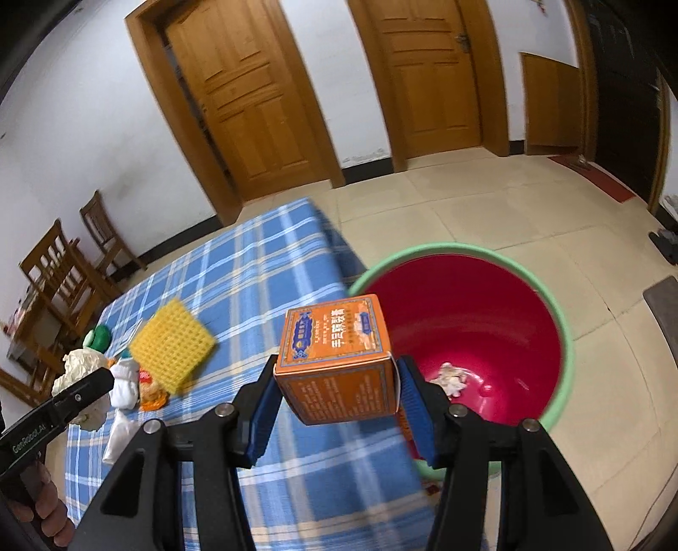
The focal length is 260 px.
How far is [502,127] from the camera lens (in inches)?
53.93

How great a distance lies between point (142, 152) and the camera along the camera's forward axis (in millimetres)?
1270

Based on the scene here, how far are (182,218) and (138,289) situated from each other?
168.3 cm

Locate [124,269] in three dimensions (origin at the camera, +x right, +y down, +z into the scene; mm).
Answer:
(-2182, -255, 1960)

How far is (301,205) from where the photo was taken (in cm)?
40.9

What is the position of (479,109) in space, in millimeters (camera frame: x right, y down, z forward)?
(1124, -1487, 1476)

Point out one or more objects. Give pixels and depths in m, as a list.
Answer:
- crumpled scrap (451, 377): 0.389 m
- orange carton (339, 360): 0.099 m

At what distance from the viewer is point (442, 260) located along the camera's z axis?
291 millimetres

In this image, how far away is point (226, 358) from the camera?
0.235 meters

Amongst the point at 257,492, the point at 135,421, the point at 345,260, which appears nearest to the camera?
the point at 257,492

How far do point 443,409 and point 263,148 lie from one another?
2080 millimetres

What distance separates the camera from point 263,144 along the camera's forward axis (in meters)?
1.676

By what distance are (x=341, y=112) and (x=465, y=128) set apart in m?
1.067

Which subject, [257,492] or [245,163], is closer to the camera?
[257,492]

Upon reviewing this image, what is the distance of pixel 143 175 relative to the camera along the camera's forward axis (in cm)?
140.2

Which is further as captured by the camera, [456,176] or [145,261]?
[145,261]

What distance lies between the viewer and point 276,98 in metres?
1.390

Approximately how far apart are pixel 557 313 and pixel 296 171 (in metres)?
1.984
